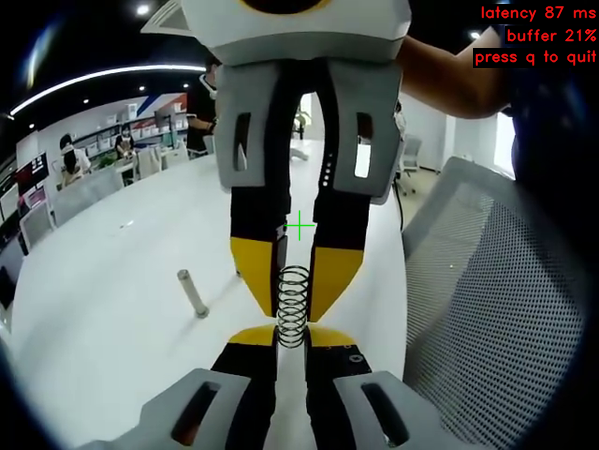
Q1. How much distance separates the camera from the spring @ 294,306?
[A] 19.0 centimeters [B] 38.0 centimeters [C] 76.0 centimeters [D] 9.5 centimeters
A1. D

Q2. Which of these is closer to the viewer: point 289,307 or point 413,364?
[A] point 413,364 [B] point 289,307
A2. B

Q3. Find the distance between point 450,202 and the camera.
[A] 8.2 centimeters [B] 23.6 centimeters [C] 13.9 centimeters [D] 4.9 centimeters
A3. B

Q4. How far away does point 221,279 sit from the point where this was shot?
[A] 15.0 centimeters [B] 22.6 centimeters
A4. B

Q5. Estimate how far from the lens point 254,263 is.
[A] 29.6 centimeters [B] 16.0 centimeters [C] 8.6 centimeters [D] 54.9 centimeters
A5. C

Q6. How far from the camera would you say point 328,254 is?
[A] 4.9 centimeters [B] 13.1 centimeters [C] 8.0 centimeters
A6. C

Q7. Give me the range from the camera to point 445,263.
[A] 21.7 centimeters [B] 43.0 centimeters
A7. A

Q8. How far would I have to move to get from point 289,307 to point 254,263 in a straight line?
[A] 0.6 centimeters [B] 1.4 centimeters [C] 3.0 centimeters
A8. C

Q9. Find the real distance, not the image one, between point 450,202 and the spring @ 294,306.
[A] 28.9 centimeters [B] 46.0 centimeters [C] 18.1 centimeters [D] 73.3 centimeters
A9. A

